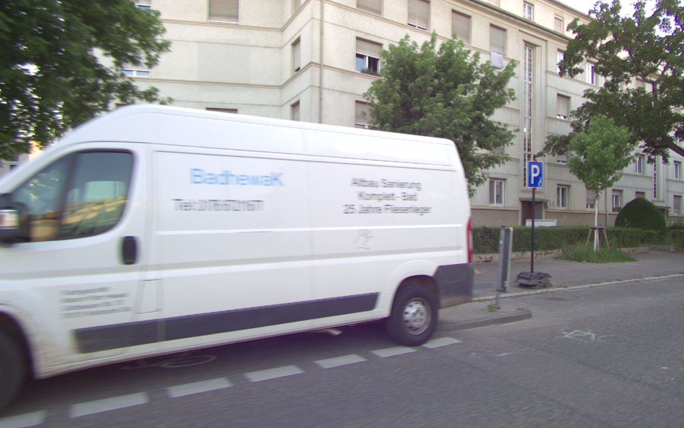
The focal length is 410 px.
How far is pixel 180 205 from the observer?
354 centimetres

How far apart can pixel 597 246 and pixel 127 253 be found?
17068 mm

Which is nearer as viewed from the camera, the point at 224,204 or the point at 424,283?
the point at 224,204

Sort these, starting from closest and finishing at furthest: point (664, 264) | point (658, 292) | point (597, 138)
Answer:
point (658, 292)
point (664, 264)
point (597, 138)

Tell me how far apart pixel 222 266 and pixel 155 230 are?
0.63m

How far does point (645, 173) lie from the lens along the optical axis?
34492mm

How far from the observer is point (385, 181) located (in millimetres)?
4726

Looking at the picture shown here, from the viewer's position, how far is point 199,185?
12.0 feet

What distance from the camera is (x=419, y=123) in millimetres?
10680

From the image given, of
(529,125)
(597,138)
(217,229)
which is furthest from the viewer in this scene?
(529,125)

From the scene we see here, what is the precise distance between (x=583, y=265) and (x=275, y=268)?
499 inches

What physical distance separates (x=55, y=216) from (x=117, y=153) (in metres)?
0.65

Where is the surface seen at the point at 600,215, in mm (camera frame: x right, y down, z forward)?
(19720, 125, 31019)

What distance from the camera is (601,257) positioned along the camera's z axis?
1525cm

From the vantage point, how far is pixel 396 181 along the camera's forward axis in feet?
15.6

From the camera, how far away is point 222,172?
150 inches

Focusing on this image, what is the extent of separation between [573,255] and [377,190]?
45.0ft

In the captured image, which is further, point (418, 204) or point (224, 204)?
point (418, 204)

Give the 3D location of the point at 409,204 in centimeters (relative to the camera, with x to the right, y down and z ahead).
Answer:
(80, -11, 483)

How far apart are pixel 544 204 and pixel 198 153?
28105mm

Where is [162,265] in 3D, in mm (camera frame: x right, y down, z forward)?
(-1507, 415, 3481)

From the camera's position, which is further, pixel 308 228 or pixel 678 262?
pixel 678 262

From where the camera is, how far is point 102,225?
3.26 m
